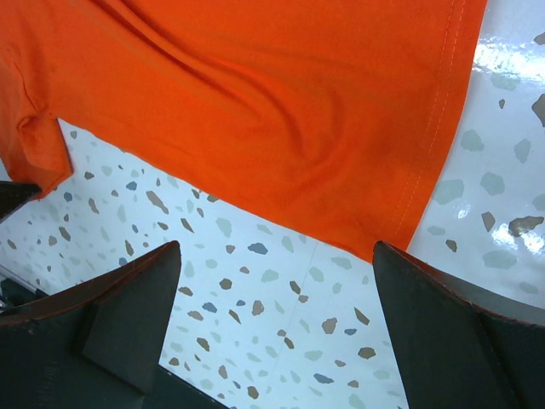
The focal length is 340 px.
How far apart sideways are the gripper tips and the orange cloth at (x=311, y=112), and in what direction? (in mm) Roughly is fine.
24 to the right
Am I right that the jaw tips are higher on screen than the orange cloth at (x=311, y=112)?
no
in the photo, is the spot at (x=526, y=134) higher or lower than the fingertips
higher
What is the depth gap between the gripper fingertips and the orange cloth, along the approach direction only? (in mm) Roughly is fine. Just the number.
125
